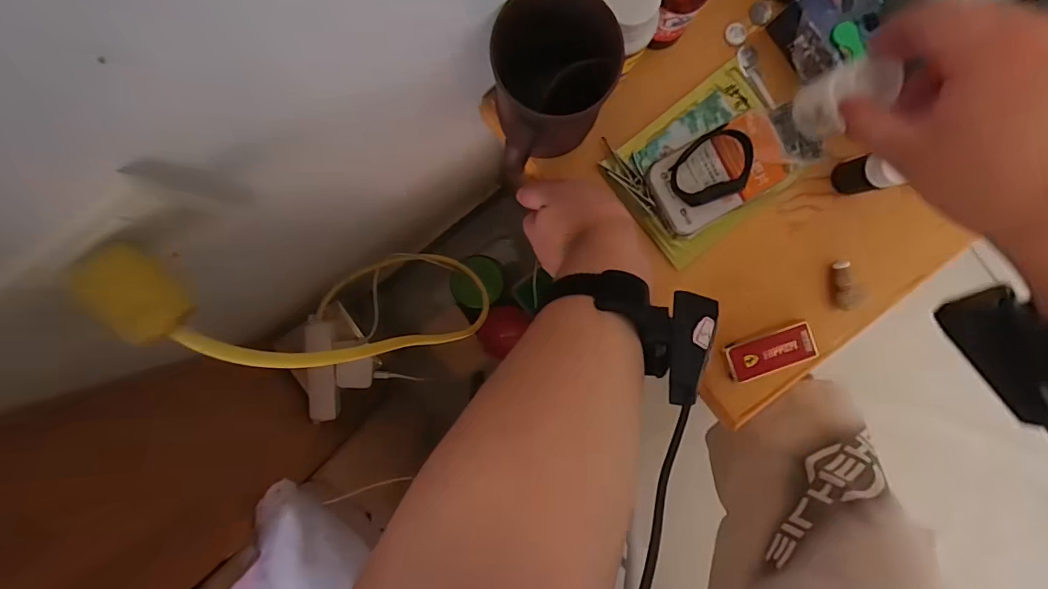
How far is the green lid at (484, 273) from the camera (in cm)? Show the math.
Opposite edges: (449, 282), (504, 282)
True size: about 8.4 cm
Size in the image = 504 - 449 = 55 px
Focal length: about 480 px
Depth = focal length * true size / size in the image = 480 * 8.4 / 55 = 73.3 cm
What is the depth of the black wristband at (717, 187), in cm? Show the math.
Opposite edges: (670, 188), (753, 147)
True size: about 7.3 cm
Size in the image = sqrt((753 - 670)^2 + (188 - 147)^2) = 93 px
Depth = focal length * true size / size in the image = 480 * 7.3 / 93 = 37.7 cm
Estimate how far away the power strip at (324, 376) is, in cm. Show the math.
Opposite edges: (317, 318), (324, 421)
True size: about 12.2 cm
Size in the image = sqrt((324 - 317)^2 + (421 - 318)^2) = 103 px
Depth = focal length * true size / size in the image = 480 * 12.2 / 103 = 56.9 cm
